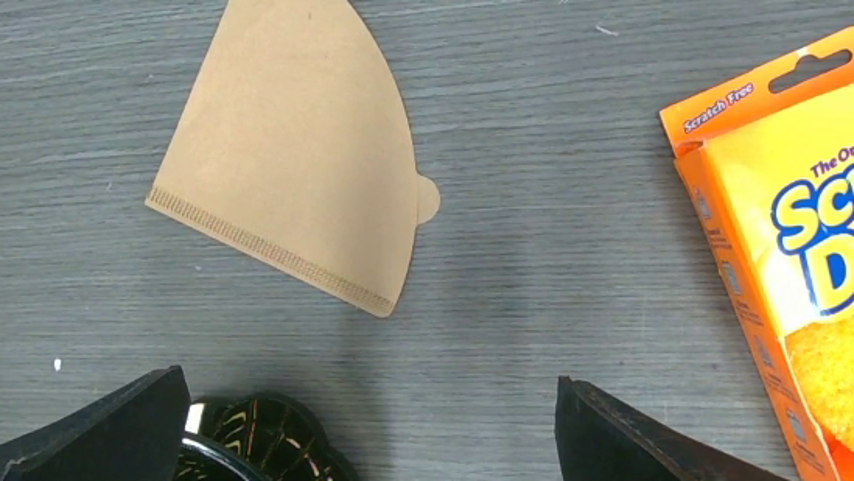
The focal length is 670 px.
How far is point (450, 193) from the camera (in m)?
0.26
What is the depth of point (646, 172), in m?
0.25
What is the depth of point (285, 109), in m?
0.27
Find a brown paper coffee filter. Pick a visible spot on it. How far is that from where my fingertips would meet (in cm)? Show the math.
Where the fingertips would meet: pixel (364, 390), depth ≈ 14.9 cm
Brown paper coffee filter: pixel (290, 178), depth ≈ 27.3 cm
Ahead = object depth − fingertip depth = 27.3 − 14.9 = 12.4 cm
Right of the fingertips ≈ -3.3 cm
Down from the fingertips ≈ -7.2 cm
Total distance = √(ahead² + right² + down²) = √(12.4² + (-3.3)² + (-7.2)²) = 14.7 cm
